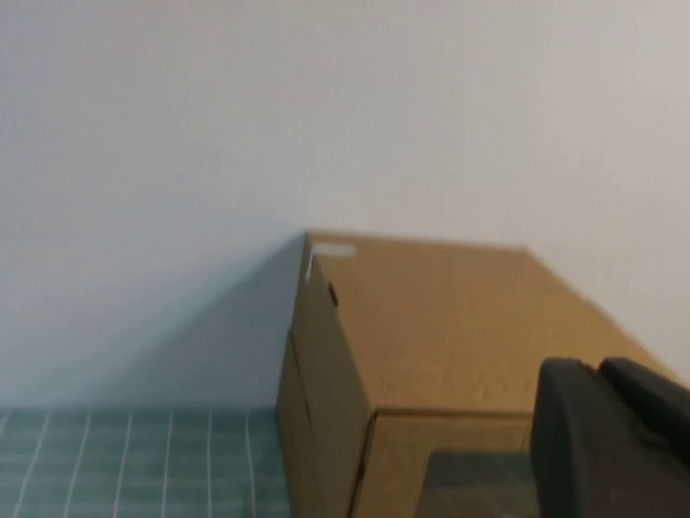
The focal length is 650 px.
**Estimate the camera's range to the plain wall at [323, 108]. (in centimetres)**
Roughly 61.3 cm

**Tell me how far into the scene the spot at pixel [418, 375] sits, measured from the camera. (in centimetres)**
Roughly 46.1 cm

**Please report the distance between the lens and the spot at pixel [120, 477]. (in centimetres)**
Roughly 62.4 cm

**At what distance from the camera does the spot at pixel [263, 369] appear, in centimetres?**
Roughly 73.8 cm

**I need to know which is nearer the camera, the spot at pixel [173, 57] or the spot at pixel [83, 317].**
The spot at pixel [173, 57]

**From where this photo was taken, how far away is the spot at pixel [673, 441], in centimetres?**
Roughly 8.8 cm

